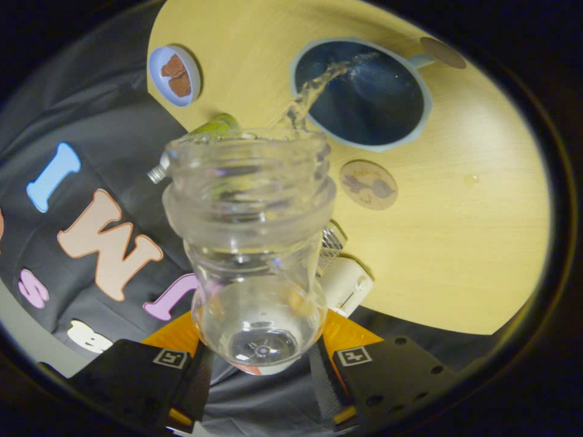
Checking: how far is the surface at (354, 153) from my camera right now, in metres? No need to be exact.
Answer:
About 0.24 metres.
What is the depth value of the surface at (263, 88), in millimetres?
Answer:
About 227 millimetres.
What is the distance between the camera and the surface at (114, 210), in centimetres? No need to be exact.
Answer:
About 48 centimetres.
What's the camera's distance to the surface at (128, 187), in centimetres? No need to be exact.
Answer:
About 50 centimetres.
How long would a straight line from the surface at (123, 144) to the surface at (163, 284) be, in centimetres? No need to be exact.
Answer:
About 62 centimetres.
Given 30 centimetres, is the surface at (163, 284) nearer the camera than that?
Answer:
No.
